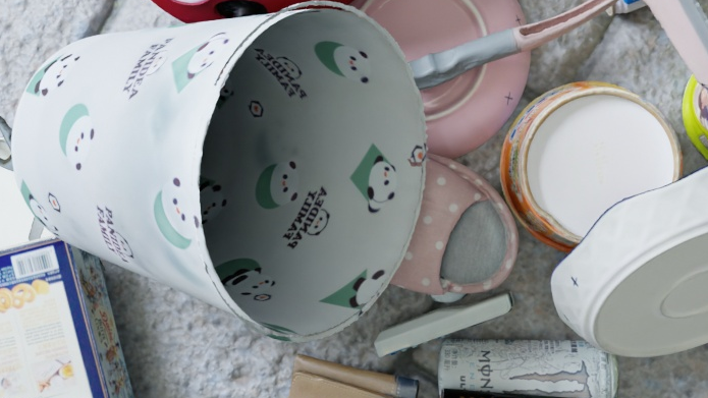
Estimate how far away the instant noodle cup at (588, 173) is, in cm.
75.3
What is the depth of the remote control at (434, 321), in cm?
80.5
